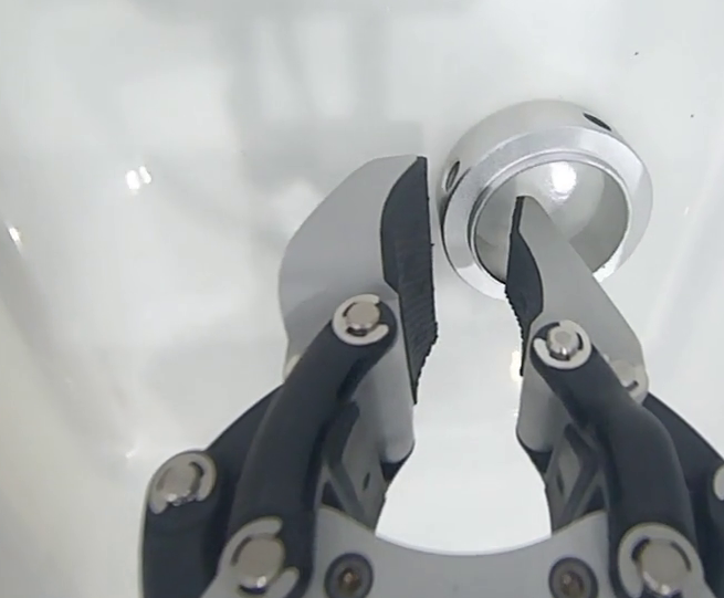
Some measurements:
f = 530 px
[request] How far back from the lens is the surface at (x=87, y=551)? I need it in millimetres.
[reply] 225
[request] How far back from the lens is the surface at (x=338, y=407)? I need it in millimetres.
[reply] 83
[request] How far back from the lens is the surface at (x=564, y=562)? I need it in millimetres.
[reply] 64
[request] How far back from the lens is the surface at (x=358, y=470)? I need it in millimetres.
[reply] 89
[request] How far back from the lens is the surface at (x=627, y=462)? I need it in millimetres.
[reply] 70
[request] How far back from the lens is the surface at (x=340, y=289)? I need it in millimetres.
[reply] 98
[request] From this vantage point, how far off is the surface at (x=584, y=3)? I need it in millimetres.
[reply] 93
